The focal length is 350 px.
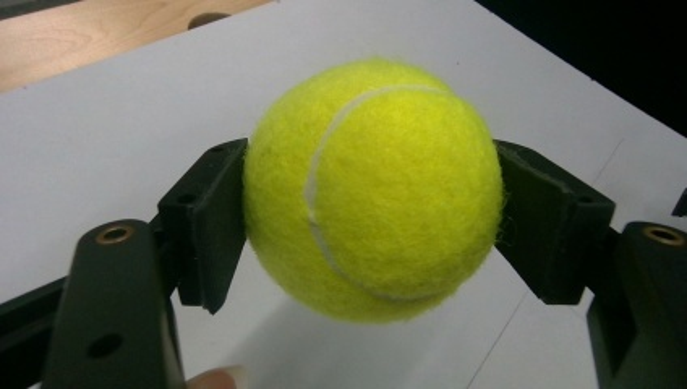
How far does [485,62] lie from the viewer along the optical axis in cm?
33.1

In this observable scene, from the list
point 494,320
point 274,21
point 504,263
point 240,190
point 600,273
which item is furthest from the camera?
point 274,21

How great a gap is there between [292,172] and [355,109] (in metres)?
0.021

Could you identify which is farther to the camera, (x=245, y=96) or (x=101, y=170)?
(x=245, y=96)

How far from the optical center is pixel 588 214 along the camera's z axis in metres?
0.076

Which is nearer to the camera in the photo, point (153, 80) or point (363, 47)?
point (153, 80)

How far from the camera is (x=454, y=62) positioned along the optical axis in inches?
12.64

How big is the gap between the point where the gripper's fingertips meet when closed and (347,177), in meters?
0.027

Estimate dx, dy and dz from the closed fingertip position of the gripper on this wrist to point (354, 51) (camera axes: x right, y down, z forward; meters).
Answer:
(0.004, -0.118, 0.192)

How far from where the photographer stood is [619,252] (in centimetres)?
7.2

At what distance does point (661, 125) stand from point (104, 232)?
44.7 cm

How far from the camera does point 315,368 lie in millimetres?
164

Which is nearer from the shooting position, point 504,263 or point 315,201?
point 315,201

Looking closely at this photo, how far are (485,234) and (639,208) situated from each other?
0.261 metres

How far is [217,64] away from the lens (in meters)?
0.260

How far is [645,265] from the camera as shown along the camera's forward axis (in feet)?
0.210

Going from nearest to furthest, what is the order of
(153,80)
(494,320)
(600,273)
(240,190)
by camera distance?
(600,273), (240,190), (494,320), (153,80)

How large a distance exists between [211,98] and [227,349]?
0.163m

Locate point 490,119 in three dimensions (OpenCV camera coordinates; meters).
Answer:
(0.121, -0.062, 0.288)

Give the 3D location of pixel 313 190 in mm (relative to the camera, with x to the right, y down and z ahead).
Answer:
(-7, -1, 84)

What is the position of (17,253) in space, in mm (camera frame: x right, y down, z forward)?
(-155, 28, 166)

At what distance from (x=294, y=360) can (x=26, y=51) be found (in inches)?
11.72

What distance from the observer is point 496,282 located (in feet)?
0.684

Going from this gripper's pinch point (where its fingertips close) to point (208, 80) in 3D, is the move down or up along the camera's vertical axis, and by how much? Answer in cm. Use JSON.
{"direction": "up", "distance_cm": 7.7}

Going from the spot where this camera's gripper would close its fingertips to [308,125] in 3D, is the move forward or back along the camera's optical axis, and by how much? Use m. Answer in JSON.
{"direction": "back", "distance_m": 0.022}

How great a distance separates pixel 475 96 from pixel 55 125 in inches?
11.86

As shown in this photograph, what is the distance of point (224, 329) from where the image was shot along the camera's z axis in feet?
0.541
